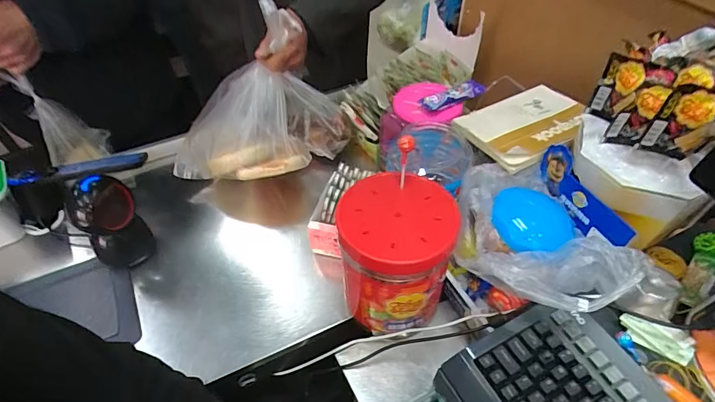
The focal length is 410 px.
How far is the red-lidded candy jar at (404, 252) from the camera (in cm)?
56.6
